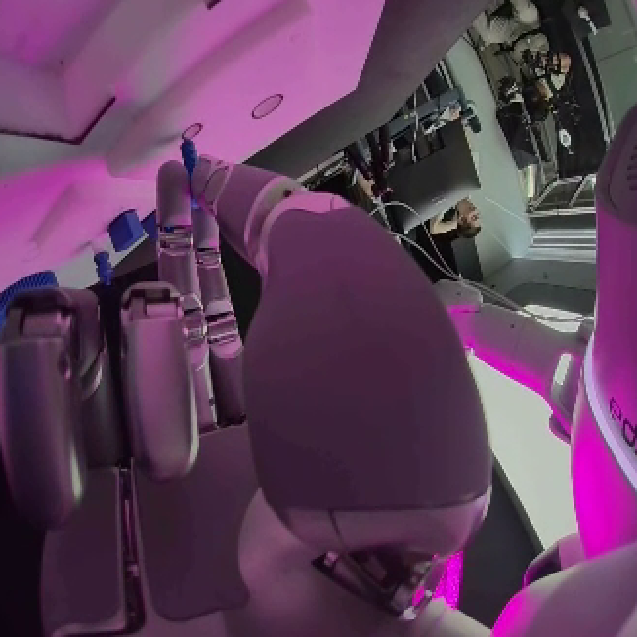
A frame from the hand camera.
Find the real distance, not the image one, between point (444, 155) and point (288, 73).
60.3 inches.
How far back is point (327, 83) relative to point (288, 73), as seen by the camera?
2.1 inches.
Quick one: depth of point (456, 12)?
6.0 inches.
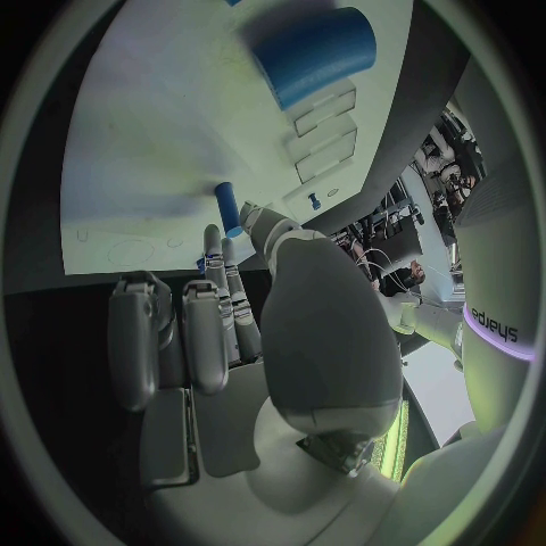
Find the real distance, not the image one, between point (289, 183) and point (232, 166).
3.4 inches.
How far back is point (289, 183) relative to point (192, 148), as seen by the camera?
3.7 inches.
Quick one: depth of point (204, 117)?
2.9 inches.
